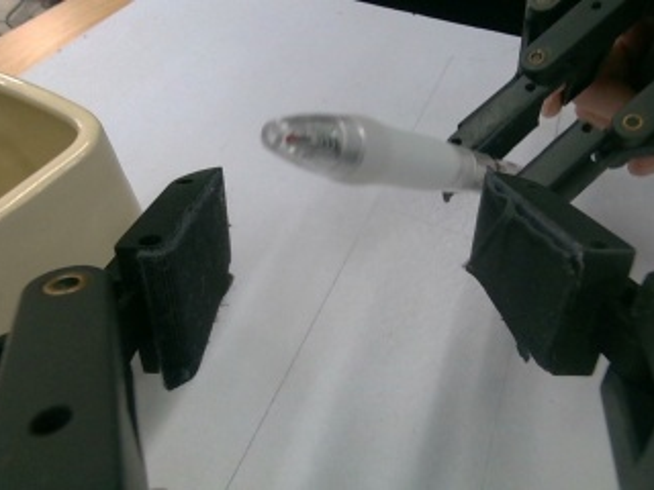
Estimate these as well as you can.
Question: Report the depth difference of the surface at column 366, row 70 with respect to the surface at column 174, row 399.
Answer: 16.2 cm

Question: Quick check: how far is the surface at column 614, row 246 from the surface at column 366, row 70?
Answer: 31.2 cm

Question: How far away from the viewer does the surface at column 370, row 70 sit?
Answer: 35.6 cm

Question: How do the surface at column 614, row 246 and the surface at column 133, row 58 compare, which is closer to the camera?
Answer: the surface at column 614, row 246

Question: depth from camera for the surface at column 366, row 52
Answer: 37.2 cm

Question: I'd like the distance from the camera to the surface at column 469, row 47.
Answer: 38.1 cm

Question: Please give distance of the surface at column 469, row 47 from the surface at column 133, row 58.
Answer: 28.1 cm

Question: Distance of the surface at column 366, row 52 relative to the surface at column 174, row 399?
Answer: 30.8 cm

